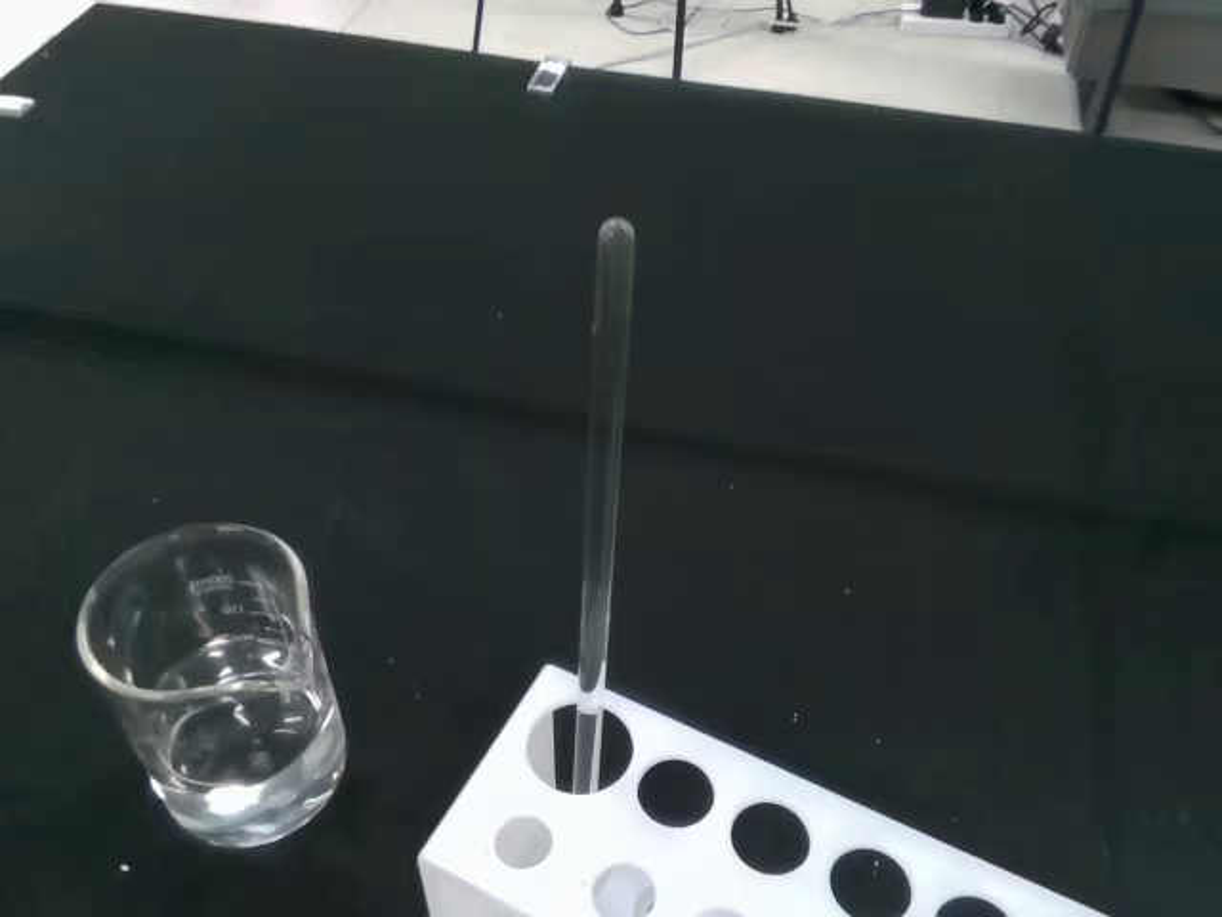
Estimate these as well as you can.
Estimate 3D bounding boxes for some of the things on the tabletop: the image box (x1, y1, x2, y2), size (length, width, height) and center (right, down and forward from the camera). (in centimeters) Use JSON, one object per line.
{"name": "glass beaker", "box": [76, 523, 346, 846], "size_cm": [6.6, 6.4, 9.8], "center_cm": [-12.8, 8.0, 39.2]}

